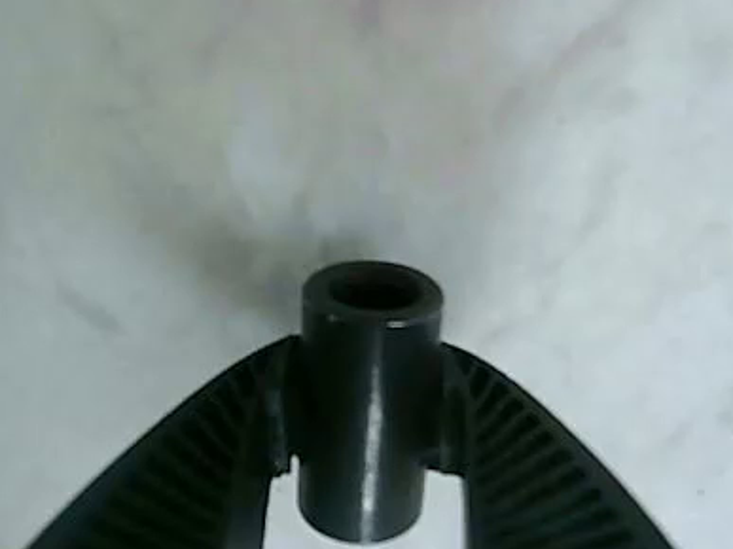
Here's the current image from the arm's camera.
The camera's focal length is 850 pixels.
> What depth does the camera see point <480, 474> at? Round it. Tell me briefly.
Roughly 0.10 m.
> Work out how far the black sleeve at <374, 400> is from the camera's viewpoint. Round it. Tell me briefly.
The depth is 0.12 m.
> Looking at this photo, what's the depth of point <519, 78>? Round it. Tell me briefly.
Around 0.12 m.
> quick q: point <468, 252> under 0.05 m from the cam? (yes/no)
no
> Range to point <404, 265>? Round it. Tell me briefly.
Around 0.13 m.
> How far would I have to move to get from point <468, 252> to the black sleeve at <374, 400> in a straight line? Round it. Tell me briefly.
Somewhere around 0.03 m.
> distance from camera to point <410, 379>? Round it. Tell me briefly.
About 0.12 m from the camera.
> Let me know the depth of point <296, 148>. Round it. Tell me briefly.
The depth is 0.12 m.
